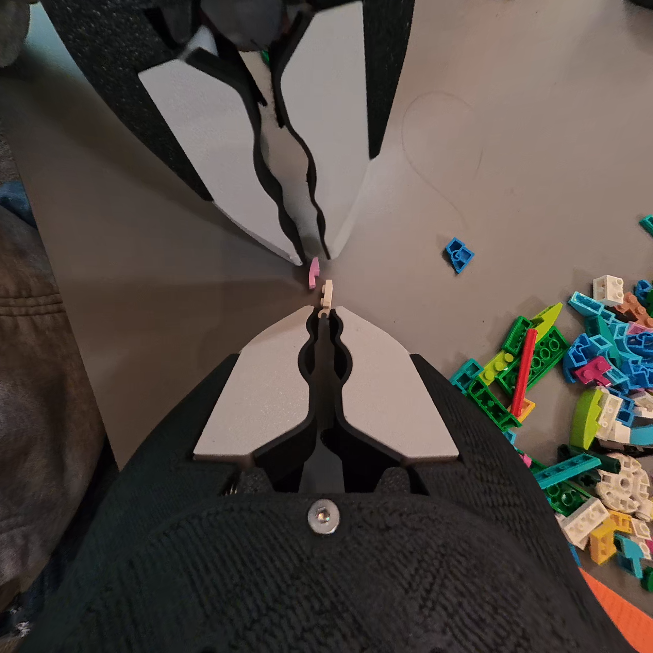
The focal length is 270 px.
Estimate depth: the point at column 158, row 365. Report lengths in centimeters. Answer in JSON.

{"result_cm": 13.8}

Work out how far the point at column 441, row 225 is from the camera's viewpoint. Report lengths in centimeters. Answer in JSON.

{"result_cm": 17.0}

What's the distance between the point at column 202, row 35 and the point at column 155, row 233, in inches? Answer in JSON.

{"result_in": 3.9}

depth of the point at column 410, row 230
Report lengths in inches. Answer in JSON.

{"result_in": 6.6}

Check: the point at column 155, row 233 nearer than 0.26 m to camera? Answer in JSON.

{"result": true}

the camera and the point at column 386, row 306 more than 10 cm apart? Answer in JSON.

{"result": true}

